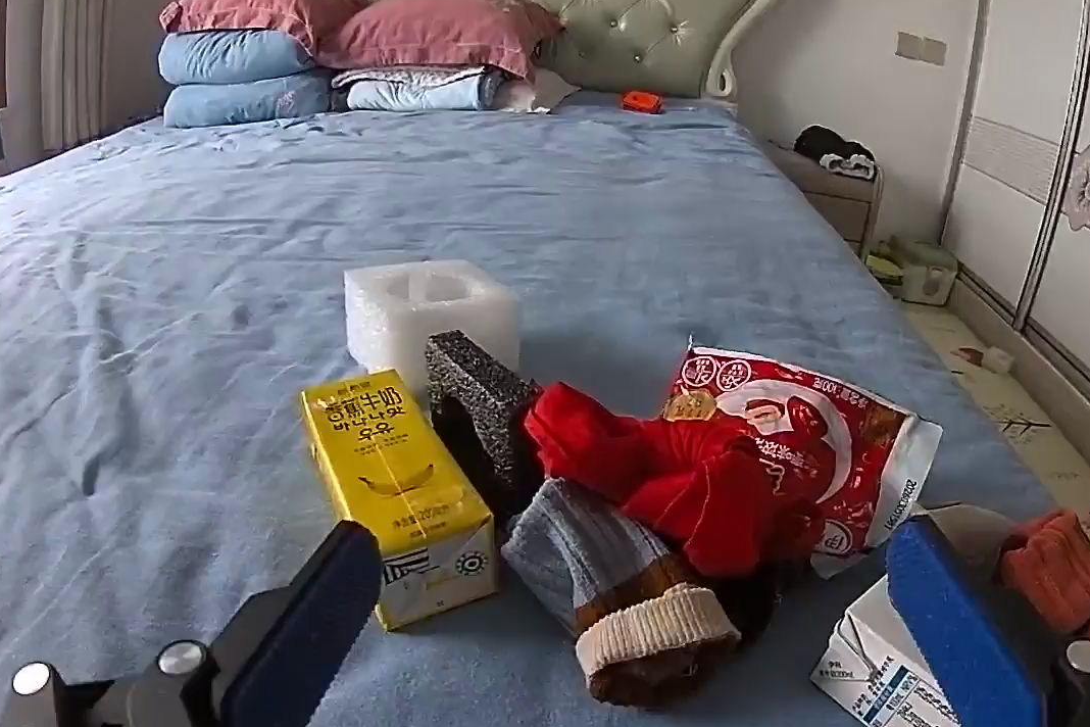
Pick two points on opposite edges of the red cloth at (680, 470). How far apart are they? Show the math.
Physical span ≈ 10.8 cm
Edge pixels: (548, 387), (809, 553)
Apparent span = √((809 − 548)² + (553 − 387)²) = 309 px
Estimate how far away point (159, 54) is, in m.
1.350
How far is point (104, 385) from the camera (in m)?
0.302
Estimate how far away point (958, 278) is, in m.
1.992
